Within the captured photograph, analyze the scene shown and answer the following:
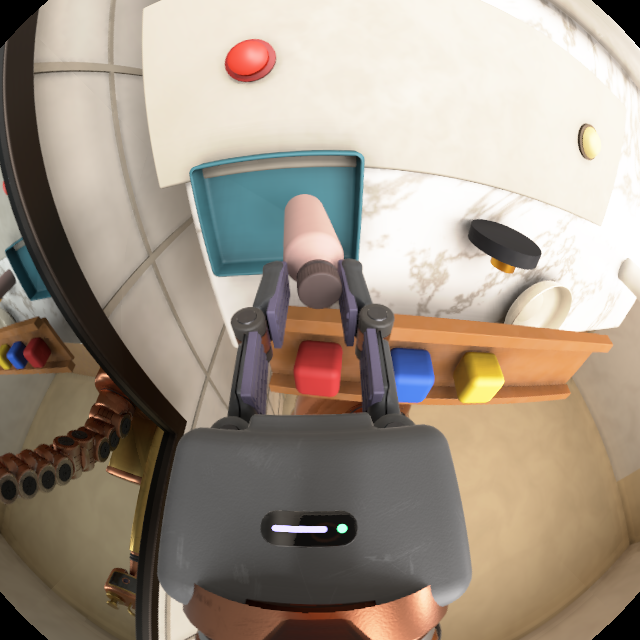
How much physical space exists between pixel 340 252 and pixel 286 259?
0.101 ft

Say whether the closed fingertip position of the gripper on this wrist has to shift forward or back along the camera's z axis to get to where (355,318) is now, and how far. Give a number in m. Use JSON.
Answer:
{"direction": "back", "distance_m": 0.026}

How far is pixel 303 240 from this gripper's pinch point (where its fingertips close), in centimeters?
2.9

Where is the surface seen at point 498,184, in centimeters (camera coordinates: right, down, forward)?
(22.7, -17.2, 23.3)

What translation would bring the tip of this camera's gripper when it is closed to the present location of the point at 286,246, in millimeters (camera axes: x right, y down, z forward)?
(-15, -27, 4)

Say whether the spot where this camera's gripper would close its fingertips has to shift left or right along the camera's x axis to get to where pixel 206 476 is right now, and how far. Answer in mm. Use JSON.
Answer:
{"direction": "left", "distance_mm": 22}

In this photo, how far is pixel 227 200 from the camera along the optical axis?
0.853 ft

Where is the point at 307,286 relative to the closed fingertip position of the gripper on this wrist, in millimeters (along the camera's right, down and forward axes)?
(-2, -1, -18)

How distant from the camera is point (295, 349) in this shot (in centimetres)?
31.5

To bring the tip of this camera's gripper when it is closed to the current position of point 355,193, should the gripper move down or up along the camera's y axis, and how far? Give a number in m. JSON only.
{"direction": "up", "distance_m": 0.127}

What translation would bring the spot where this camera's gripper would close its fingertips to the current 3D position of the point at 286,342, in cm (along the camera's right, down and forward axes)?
(-3.7, 4.2, 17.3)

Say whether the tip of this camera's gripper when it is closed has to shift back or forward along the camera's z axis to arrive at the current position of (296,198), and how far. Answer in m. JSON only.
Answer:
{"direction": "forward", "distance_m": 0.061}

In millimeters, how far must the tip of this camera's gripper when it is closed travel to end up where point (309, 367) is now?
143

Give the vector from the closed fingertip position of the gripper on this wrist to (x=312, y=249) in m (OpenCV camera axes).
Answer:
(0.000, -0.023, -0.006)

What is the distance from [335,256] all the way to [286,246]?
2.9 cm

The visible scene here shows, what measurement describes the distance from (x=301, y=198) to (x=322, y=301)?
0.114m

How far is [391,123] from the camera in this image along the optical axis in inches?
7.89

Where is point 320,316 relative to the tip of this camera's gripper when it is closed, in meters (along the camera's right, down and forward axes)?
(0.004, 0.011, 0.115)

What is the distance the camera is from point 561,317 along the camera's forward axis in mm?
344

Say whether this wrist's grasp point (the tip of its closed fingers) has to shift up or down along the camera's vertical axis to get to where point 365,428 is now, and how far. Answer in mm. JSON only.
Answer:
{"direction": "down", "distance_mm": 42}
